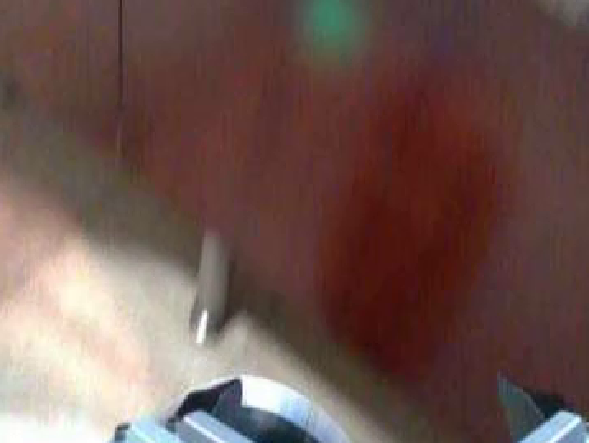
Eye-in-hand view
What's the range from the camera to pixel column 533, row 361? No need to be exact.
About 499 mm.
What's the range from the camera to pixel column 341, row 150? No need to be exact.
About 516 mm.
What's the range from the camera to pixel column 120, row 224? No need to be exact.
About 891 mm.
What's the range from the camera to pixel column 292, row 318? No need to be exact.
About 858 mm.
What's the range from the camera to pixel column 109, row 200? No need to be exact.
About 913 mm.
What's the range from the camera to pixel column 278, row 361? No need to be exact.
About 820 mm.
Along the viewing direction, how far away is pixel column 303, row 102? No need to be exact.
About 515 mm.
